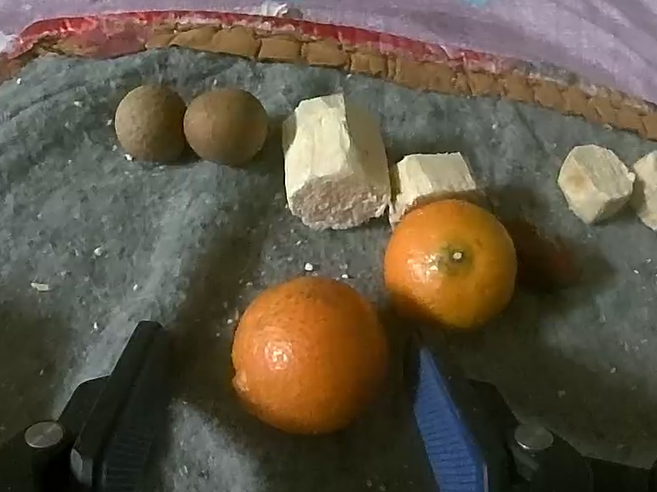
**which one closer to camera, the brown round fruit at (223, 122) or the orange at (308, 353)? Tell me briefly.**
It's the orange.

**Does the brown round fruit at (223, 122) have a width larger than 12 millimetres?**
Yes.

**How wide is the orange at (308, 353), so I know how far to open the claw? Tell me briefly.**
Best guess: 32 millimetres.

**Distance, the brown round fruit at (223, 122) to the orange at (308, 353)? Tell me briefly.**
My estimate is 66 millimetres.

